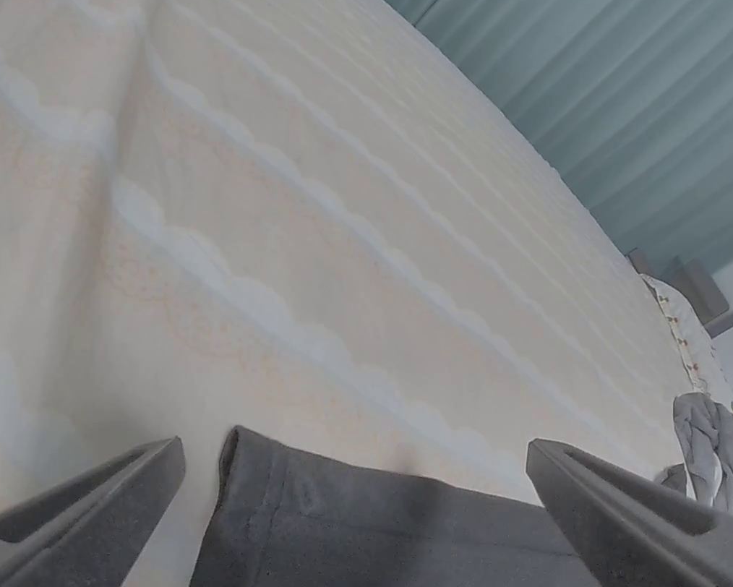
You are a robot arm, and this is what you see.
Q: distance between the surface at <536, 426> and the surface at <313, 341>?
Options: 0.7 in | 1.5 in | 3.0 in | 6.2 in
6.2 in
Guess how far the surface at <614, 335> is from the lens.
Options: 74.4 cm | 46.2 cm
46.2 cm
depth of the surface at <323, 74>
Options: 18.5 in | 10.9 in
10.9 in
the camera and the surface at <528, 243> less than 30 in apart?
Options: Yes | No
Yes
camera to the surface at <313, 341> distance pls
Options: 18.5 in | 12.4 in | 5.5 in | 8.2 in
5.5 in
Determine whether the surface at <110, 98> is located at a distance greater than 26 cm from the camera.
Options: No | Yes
No
